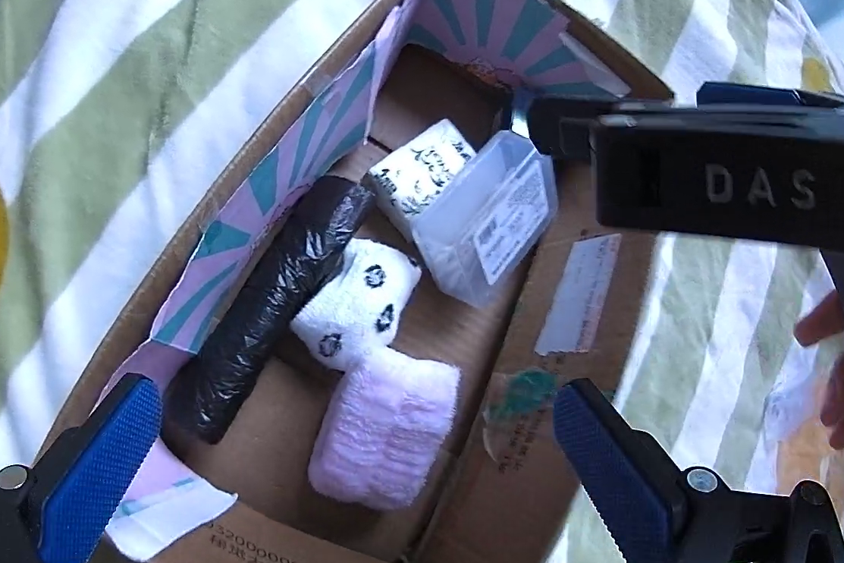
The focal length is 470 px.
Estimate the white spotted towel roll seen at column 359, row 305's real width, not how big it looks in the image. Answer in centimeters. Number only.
4.0
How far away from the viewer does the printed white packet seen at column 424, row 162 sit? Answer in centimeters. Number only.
25.5
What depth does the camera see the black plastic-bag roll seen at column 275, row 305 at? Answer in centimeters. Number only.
21.5
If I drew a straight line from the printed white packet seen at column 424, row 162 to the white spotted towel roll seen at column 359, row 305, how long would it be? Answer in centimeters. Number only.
9.2
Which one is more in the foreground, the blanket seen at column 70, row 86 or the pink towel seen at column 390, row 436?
pink towel
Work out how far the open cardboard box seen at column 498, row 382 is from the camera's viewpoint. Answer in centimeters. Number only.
22.9
